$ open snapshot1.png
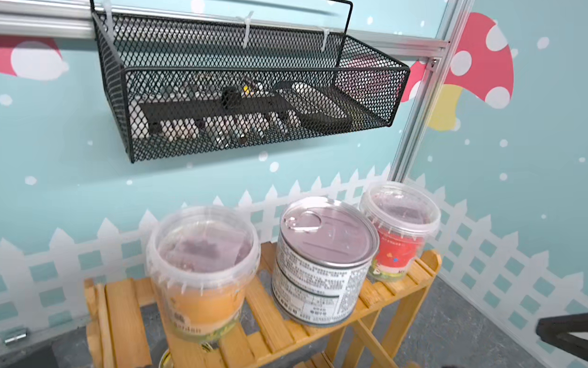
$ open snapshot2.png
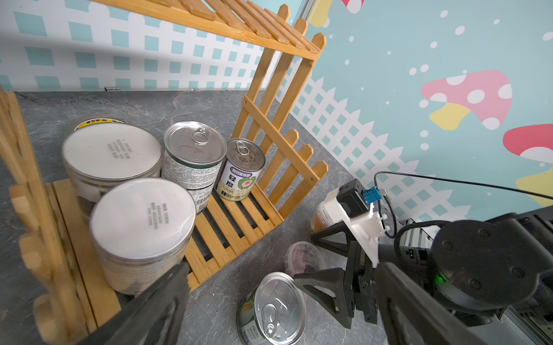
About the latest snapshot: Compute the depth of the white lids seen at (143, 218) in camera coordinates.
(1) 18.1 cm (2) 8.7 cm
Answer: 1
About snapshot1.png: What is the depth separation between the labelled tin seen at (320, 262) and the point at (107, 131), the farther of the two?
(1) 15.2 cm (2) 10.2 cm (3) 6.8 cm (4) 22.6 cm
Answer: 4
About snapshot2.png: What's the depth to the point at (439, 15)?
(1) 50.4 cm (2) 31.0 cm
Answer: 1
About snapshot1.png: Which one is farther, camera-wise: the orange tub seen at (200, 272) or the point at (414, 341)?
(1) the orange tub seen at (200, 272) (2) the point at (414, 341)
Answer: 2
